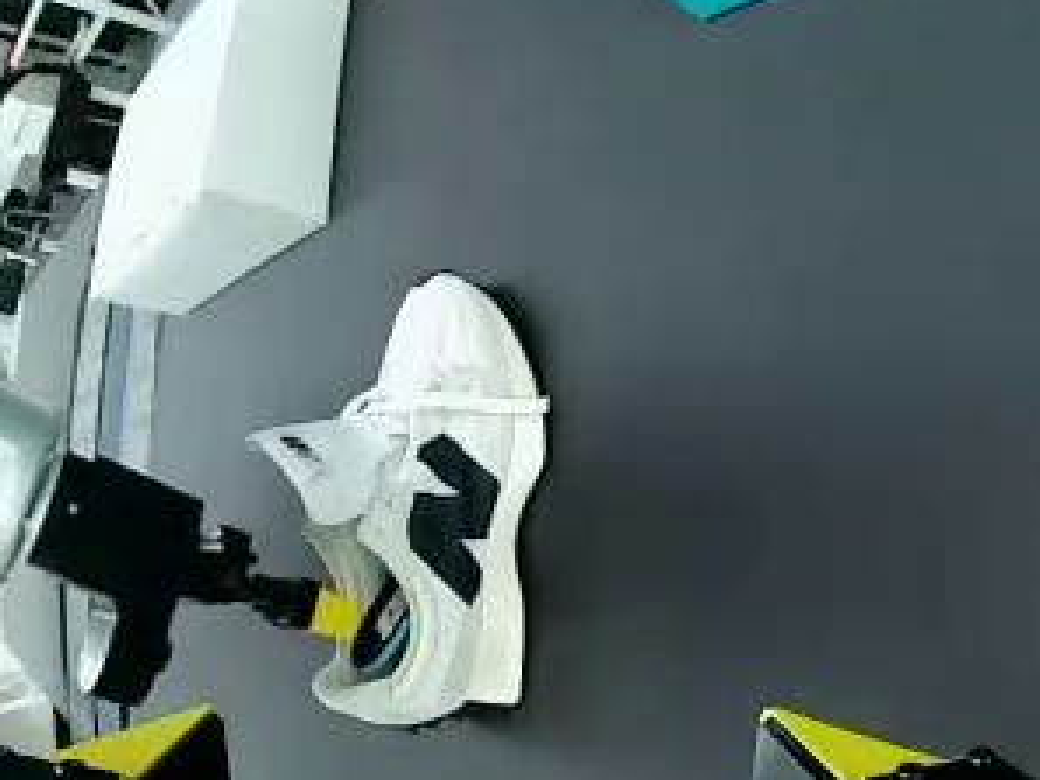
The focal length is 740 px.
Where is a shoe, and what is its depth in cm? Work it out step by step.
Position in the image: (414, 484)
Endpoints: (309, 533), (537, 474)
Apparent size = sqrt((537 - 309)**2 + (533 - 474)**2) = 236 px
Actual size ~ 14.3 cm
Distance from the camera = focal length * actual size / apparent size = 740 * 14.3 / 236 = 44.8 cm
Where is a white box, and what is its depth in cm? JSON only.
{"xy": [218, 180], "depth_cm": 59.2}
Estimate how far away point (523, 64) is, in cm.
50.7
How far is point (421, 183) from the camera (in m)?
0.581
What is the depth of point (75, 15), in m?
3.727
